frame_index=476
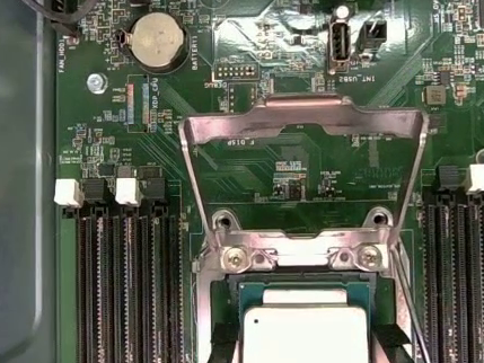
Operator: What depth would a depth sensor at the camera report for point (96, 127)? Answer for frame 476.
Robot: 169 millimetres
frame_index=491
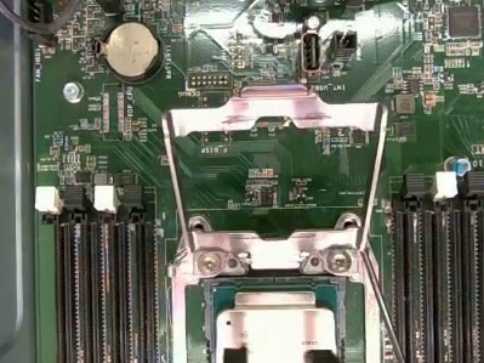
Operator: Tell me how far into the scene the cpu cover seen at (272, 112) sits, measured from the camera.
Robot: 173 millimetres
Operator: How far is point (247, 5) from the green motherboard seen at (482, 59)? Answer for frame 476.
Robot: 88 millimetres
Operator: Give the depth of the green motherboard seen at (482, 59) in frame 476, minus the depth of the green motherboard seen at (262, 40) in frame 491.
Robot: -26 millimetres
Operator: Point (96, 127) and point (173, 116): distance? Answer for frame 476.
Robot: 29 millimetres
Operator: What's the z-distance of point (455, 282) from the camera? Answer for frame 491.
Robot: 170 millimetres
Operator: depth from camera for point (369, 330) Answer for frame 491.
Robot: 173 millimetres
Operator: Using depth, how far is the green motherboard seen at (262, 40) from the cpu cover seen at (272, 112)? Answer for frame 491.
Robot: 28 millimetres
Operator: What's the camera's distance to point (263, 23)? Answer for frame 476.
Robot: 162 millimetres
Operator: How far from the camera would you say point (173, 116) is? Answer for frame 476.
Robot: 166 millimetres
